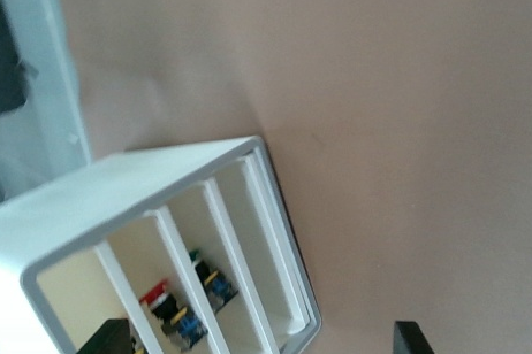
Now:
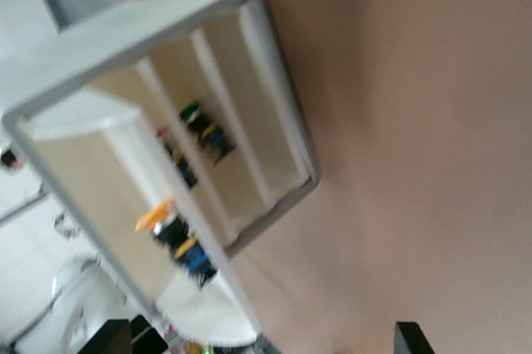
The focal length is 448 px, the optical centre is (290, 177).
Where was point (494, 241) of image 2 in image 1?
out of view
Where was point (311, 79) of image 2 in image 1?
[314, 220]
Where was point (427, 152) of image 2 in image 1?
[442, 280]
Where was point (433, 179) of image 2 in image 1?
[450, 308]
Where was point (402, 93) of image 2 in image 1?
[414, 226]
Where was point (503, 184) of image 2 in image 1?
[526, 304]
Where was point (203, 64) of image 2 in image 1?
[212, 211]
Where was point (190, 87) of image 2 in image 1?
[189, 235]
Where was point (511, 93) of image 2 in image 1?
[525, 218]
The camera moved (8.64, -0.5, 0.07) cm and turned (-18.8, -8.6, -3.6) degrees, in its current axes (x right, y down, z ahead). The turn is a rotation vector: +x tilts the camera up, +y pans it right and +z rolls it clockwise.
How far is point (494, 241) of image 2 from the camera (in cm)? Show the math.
Match in image 1: out of view, so can't triangulate
Depth ~ 43.8 cm
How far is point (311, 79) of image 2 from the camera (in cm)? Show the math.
Match in image 1: (314, 220)
Lens distortion: small
Corrected for the turn = (314, 220) rotated by (18.8, 8.6, 3.6) degrees = (386, 74)
Disparity in x = 386 - 311 = 75 px
Pixels from centre = 386 - 290 = 96 px
Depth = (focal length * move right - pixels from centre * move ahead) / disparity = (448 * 8.64 - 96 * 0.07) / 75 = (3870.72 - 6.72) / 75 = 3864 / 75 = 51.5 cm
